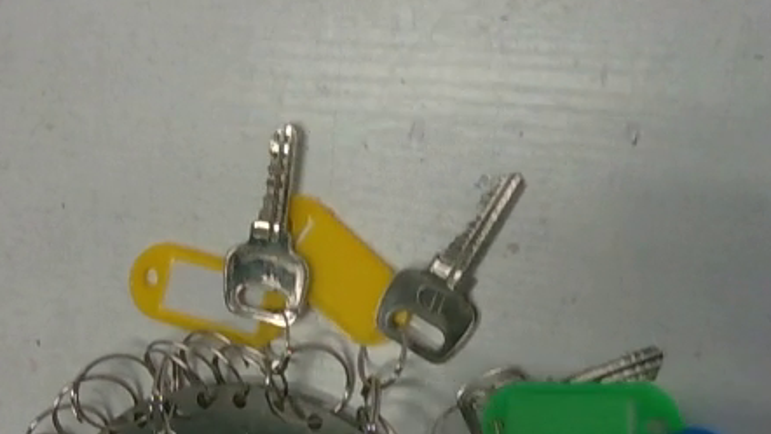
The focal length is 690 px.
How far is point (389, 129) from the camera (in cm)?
16.3
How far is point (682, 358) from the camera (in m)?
0.15
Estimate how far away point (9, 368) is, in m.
0.21
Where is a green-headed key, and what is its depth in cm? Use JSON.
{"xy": [557, 426], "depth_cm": 16.4}
